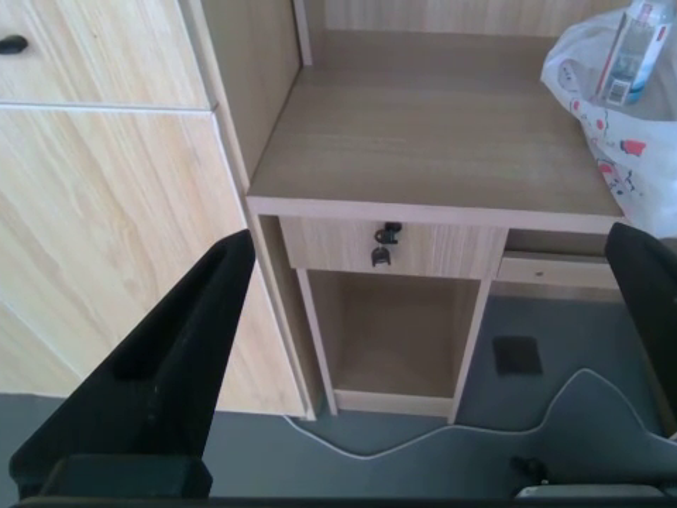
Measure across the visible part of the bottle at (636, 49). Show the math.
Real span ≈ 5.1 cm
Edges: (614, 41), (657, 57)
Apparent span = √((657 - 614)² + (57 - 41)²) = 46 px
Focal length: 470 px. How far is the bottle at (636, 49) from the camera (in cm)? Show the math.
Distance = focal length × real span / apparent span = 470 × 5.1 / 46 = 52.1 cm
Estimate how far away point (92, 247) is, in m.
0.59
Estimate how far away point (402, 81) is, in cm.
67.8
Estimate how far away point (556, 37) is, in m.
0.77
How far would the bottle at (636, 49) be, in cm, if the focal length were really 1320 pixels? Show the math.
Distance = focal length × real span / apparent span = 1320 × 5.1 / 46 = 146.3 cm
